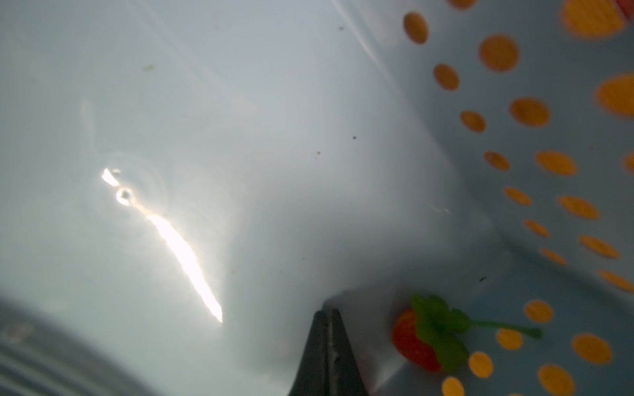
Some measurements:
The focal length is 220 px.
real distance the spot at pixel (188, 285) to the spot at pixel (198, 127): 53 mm
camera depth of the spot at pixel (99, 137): 68 mm
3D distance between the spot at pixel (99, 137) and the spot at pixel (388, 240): 105 mm
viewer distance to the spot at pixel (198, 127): 72 mm
